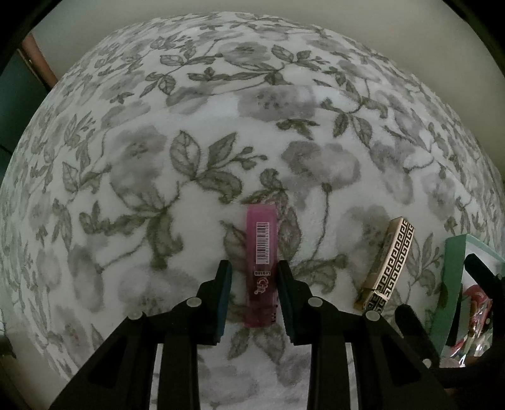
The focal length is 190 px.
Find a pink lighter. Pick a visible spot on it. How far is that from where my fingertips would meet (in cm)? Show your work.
Where the fingertips would meet: pixel (251, 267), depth ≈ 13.1 cm
Pink lighter: pixel (262, 266), depth ≈ 11.5 cm
Forward = object depth - fingertip depth = 11.5 - 13.1 = -1.6 cm
Right of the fingertips ≈ 0.6 cm
Down from the fingertips ≈ -0.4 cm
Distance = sqrt(forward^2 + right^2 + down^2) = sqrt((-1.6)^2 + 0.6^2 + (-0.4)^2) = 1.8 cm
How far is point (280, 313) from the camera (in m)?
0.119
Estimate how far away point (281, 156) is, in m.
0.144
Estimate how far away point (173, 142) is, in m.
0.144
